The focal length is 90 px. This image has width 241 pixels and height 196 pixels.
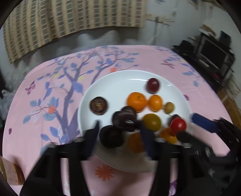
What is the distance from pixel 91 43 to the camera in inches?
29.11

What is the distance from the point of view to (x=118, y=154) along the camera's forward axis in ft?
0.481

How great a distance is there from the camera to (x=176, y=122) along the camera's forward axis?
124 millimetres

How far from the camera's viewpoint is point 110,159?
12.7 cm

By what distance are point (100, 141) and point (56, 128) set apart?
0.118 m

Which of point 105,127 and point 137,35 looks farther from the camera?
point 137,35

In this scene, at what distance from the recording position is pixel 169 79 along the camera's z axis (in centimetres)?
29.2

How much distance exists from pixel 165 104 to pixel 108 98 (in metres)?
0.139

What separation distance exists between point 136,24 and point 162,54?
44.8cm

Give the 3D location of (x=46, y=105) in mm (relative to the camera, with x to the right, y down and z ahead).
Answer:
(-211, 19, 207)

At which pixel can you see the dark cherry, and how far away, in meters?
(124,122), 0.133 meters

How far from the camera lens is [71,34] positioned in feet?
1.957

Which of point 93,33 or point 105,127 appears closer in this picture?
point 105,127

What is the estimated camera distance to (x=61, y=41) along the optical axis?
60.0 centimetres

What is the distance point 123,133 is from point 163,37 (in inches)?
45.84

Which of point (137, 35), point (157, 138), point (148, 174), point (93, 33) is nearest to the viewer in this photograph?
point (157, 138)

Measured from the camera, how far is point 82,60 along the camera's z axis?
0.341 meters

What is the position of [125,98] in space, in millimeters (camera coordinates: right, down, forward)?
(16, -3, 231)
